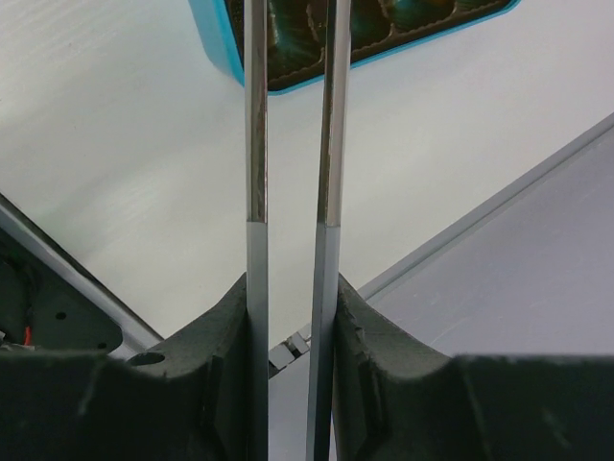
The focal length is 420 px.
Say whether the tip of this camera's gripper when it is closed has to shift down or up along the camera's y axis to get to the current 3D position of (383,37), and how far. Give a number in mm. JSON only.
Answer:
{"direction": "up", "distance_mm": 121}

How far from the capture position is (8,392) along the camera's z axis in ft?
0.10

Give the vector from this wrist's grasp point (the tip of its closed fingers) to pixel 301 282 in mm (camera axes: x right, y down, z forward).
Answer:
(1, 28, 214)

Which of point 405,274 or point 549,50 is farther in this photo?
point 405,274

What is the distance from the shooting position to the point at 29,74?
0.669 ft

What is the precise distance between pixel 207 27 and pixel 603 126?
0.45 m

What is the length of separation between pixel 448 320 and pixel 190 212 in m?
0.31

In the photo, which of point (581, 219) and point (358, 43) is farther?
point (581, 219)

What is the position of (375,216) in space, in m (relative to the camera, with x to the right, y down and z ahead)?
(0.059, -0.012, 0.362)

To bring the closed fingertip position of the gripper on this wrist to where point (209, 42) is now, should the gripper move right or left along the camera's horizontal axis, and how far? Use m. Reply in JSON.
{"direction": "left", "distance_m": 0.048}

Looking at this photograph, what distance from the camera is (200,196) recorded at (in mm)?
280

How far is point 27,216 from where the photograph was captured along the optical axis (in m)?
0.24

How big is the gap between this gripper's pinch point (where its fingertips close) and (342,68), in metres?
0.08

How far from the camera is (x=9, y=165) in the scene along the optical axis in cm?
22.0

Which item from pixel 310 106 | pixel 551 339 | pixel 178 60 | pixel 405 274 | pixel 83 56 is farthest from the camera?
pixel 405 274

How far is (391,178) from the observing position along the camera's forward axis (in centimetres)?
34.8

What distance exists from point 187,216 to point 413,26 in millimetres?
183

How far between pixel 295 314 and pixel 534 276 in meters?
0.26

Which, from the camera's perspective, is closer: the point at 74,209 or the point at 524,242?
the point at 74,209

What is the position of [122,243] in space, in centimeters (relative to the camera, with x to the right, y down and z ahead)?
(-12.3, 0.9, 27.1)

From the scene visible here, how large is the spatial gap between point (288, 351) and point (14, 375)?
1.362 feet

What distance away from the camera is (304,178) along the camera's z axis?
1.014 feet

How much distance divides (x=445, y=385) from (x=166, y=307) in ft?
1.00

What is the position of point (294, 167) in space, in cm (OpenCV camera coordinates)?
(-1.0, -4.5, 30.1)

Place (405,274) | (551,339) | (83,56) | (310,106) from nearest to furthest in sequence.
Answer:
(83,56), (310,106), (551,339), (405,274)

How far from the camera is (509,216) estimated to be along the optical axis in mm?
501

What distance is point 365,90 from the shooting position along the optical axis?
0.965 ft
